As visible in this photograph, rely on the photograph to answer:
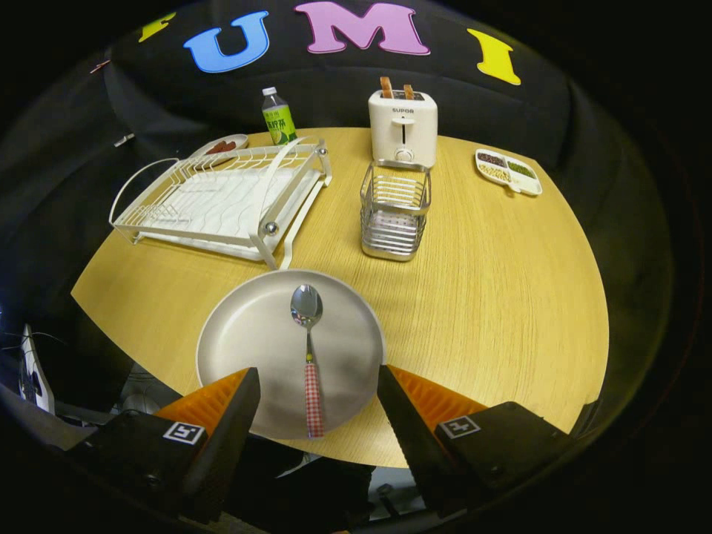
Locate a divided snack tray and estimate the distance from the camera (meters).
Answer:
[509, 171], 0.386 meters

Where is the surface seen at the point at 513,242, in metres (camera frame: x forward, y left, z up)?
(0.298, -0.231, 0.043)

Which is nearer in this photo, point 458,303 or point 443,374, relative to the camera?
point 443,374

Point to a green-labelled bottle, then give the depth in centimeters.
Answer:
[279,115], 40.8 centimeters

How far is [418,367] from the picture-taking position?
0.206m

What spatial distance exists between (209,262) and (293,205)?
0.161 m

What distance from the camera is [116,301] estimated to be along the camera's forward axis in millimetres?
278

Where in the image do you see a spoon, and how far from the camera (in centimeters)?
[308, 348], 21.8 centimeters

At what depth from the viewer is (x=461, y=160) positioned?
0.449 meters

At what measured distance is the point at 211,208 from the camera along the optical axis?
38.6 cm

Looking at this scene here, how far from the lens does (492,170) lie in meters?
0.396

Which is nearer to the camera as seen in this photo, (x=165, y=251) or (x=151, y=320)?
(x=151, y=320)

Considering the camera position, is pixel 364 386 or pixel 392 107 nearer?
pixel 364 386

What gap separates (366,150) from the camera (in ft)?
1.604

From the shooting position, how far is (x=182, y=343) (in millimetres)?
235

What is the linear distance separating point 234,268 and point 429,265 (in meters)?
0.256

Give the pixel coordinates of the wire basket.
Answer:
(394, 213)

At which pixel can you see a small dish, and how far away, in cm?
(224,146), 57.8 cm

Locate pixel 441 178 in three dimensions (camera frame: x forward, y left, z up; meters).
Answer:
(0.401, -0.162, 0.185)

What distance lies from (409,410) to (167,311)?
13.42 inches

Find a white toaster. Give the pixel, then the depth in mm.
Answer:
(403, 127), 335 mm

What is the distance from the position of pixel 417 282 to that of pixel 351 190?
22.2 cm

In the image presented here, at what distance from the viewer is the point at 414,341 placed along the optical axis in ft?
0.733
